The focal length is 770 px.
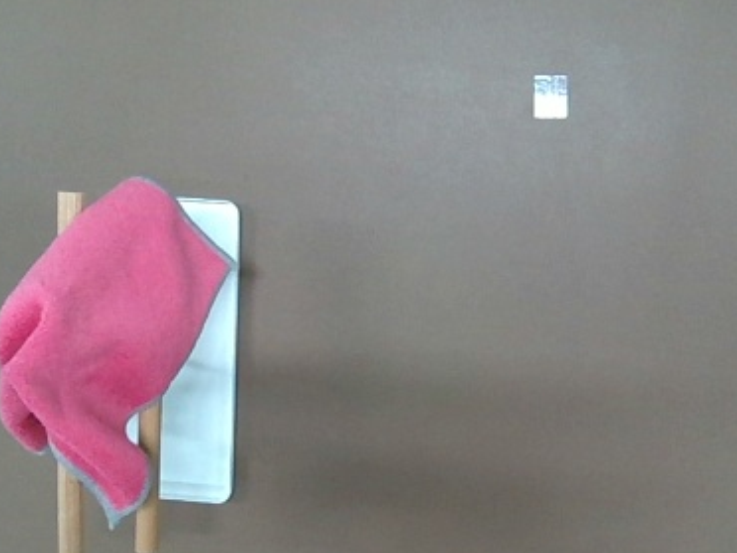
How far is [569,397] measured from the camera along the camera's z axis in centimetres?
57.9

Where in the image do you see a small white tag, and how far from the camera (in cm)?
[553, 98], 56.2 cm

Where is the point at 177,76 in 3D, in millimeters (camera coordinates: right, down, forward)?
(-141, -148, 591)

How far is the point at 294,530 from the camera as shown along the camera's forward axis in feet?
2.01

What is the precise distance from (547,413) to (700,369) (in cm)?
12.1

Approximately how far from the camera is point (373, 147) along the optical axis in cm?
58.0

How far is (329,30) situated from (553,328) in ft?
0.90

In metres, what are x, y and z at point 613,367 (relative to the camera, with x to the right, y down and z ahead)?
(0.187, 0.070, 0.574)

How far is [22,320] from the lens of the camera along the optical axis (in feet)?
1.47

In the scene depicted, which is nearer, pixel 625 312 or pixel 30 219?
pixel 625 312

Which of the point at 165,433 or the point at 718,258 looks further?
the point at 165,433

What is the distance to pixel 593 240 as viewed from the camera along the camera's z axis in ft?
1.86

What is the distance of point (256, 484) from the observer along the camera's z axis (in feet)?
2.01

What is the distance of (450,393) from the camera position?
0.59 meters

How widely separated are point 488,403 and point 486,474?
0.190 feet

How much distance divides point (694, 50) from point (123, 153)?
0.43m

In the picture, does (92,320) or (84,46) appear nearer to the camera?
(92,320)

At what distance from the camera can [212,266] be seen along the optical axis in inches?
21.18
